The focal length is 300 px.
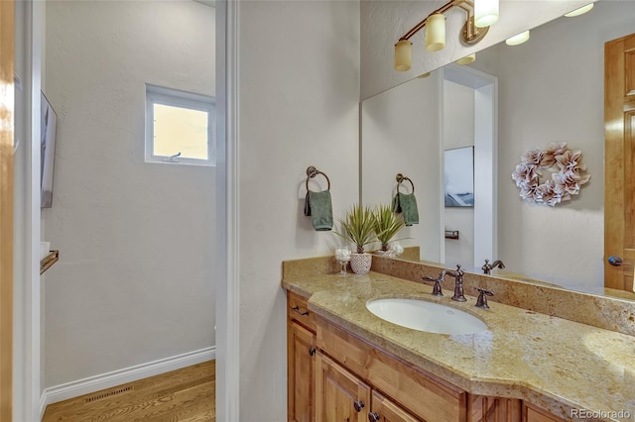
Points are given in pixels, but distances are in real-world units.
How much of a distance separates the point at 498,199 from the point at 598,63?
20.6 inches

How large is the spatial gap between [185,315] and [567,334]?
2324 millimetres

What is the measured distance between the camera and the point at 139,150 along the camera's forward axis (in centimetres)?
211

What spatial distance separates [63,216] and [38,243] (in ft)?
3.81

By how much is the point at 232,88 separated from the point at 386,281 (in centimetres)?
120

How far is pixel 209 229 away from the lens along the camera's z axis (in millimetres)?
2400

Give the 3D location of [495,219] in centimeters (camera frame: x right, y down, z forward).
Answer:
(73, 3, 122)

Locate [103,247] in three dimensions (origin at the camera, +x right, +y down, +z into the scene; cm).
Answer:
(-143, 24, 200)

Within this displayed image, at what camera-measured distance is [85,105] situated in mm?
1915

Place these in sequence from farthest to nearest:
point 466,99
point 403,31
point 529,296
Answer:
point 403,31, point 466,99, point 529,296

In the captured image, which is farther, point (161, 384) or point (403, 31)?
point (161, 384)

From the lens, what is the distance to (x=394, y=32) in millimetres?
1603

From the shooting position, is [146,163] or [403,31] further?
[146,163]

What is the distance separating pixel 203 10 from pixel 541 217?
2640 millimetres

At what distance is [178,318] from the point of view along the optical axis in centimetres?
229

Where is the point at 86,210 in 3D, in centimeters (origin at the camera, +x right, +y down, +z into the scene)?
(-149, 0, 193)

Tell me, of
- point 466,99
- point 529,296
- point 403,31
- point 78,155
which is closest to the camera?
point 529,296

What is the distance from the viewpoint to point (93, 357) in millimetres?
1981

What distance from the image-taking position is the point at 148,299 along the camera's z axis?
7.11 feet

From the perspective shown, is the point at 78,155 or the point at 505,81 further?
the point at 78,155

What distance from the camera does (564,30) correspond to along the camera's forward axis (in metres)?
1.02

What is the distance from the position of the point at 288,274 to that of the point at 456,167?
38.6 inches

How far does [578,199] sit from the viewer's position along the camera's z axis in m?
1.00
